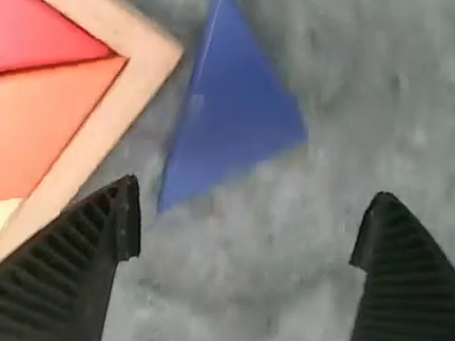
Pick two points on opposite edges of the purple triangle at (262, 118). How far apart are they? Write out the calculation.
Real size ≈ 3.5 cm
Edge pixels: (185, 95), (305, 131)
Size in pixels = √((305 − 185)² + (131 − 95)²) = 125 px
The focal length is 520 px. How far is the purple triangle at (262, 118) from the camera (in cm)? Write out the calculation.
Depth = focal length × real size ÷ size in pixels = 520 × 3.5 ÷ 125 = 14.6 cm
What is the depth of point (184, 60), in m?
0.141
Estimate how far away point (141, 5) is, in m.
0.136
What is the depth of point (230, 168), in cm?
14.7
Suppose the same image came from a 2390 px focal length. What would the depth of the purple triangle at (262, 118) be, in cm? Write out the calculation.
Depth = focal length × real size ÷ size in pixels = 2390 × 3.5 ÷ 125 = 66.9 cm
